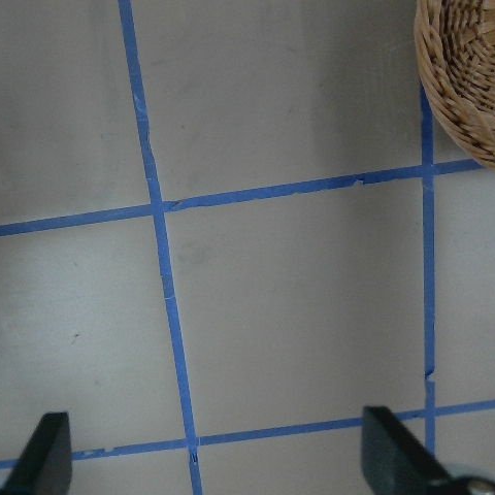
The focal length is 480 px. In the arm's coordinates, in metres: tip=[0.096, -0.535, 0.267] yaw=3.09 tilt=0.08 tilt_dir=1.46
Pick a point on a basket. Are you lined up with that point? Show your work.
Basket: pixel (460, 33)
Spot straight below the gripper: (194, 259)
Gap right in the image: about 0.209 m
Gap up in the image: about 0.180 m
Image right, in the arm's axes = (cos(yaw), sin(yaw)) = (cos(3.09), sin(3.09)) = (-0.999, 0.052)
Image up, in the arm's axes = (-sin(yaw), cos(yaw)) = (-0.052, -0.999)
Move = gap right * image right + gap up * image up = 0.209 * (-0.999, 0.052) + 0.180 * (-0.052, -0.999) = (-0.218, -0.169) m
New position = tip + move = (0.096, -0.535) + (-0.218, -0.169) = (-0.122, -0.704) m
Distance to move = sqrt((-0.218)^2 + (-0.169)^2) = 0.276 m
Lined up (within 0.02 m)? 0.276 >= 0.02, so no
